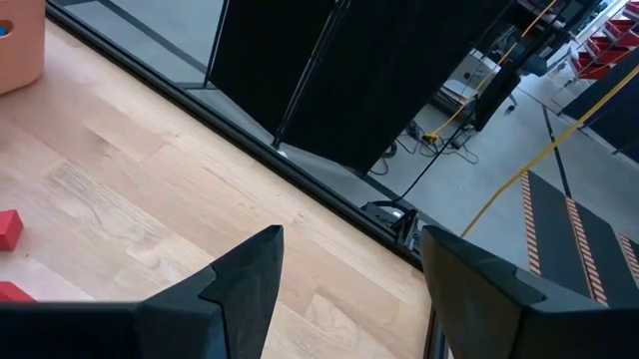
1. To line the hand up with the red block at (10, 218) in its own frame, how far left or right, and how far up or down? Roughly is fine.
It's 28cm to the left and 7cm down in the gripper's frame.
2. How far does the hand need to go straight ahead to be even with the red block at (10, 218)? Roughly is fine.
Close to 15cm.
